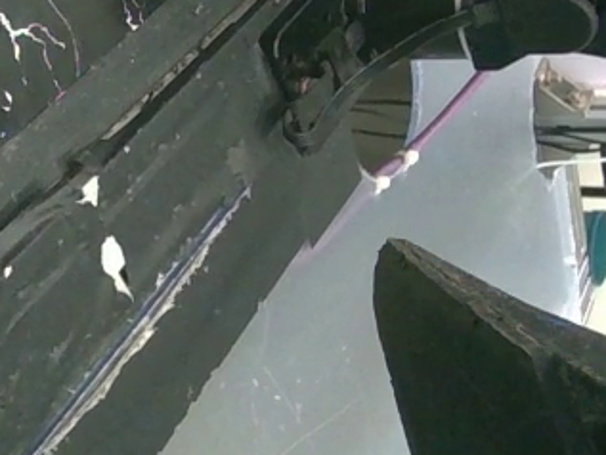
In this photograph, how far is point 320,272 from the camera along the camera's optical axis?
17.99 inches

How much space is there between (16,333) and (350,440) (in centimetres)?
27.4

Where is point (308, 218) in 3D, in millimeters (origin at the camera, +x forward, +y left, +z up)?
(441, -1, 5)

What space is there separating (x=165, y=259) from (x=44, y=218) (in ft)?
0.230

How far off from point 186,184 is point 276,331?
10.5 cm

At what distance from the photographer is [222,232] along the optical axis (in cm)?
37.5

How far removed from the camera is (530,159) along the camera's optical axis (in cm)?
76.4

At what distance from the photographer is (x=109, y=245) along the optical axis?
0.315 meters

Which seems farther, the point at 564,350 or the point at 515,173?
the point at 515,173

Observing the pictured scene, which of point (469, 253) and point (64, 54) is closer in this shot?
point (64, 54)

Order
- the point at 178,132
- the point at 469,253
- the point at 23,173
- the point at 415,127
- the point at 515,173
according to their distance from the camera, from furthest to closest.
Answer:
1. the point at 515,173
2. the point at 469,253
3. the point at 415,127
4. the point at 178,132
5. the point at 23,173

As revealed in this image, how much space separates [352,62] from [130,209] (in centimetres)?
17.1

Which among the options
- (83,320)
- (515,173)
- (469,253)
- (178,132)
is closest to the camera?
(83,320)

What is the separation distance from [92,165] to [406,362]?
193 mm

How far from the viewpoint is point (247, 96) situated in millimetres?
385

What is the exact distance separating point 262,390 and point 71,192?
165 millimetres

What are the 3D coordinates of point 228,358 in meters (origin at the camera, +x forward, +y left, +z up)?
(0.388, 0.035, -0.060)

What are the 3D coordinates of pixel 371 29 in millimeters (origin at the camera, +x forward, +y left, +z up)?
(442, -35, 104)

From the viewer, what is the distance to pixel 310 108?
1.360 ft

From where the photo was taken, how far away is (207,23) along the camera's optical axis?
35.6 centimetres

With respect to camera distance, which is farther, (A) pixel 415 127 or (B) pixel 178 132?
(A) pixel 415 127

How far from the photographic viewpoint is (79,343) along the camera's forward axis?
306 millimetres

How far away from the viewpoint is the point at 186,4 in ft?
1.118
